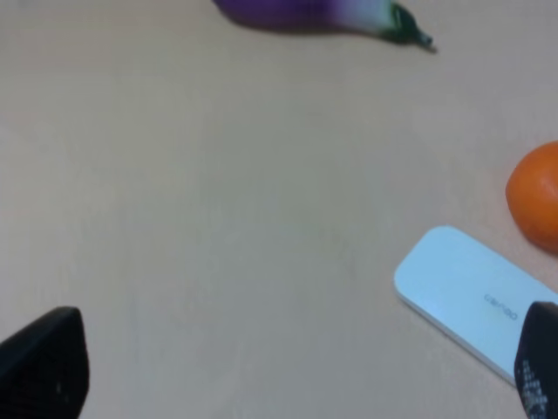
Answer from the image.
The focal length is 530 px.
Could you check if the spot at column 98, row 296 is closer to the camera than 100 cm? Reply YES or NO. YES
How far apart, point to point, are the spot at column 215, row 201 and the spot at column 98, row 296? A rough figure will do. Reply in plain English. Going straight from the spot at column 215, row 201 to the spot at column 98, row 296 covers 0.11 m.
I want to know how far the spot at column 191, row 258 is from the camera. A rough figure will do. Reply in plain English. The distance from the camera to the spot at column 191, row 258 is 0.40 m.
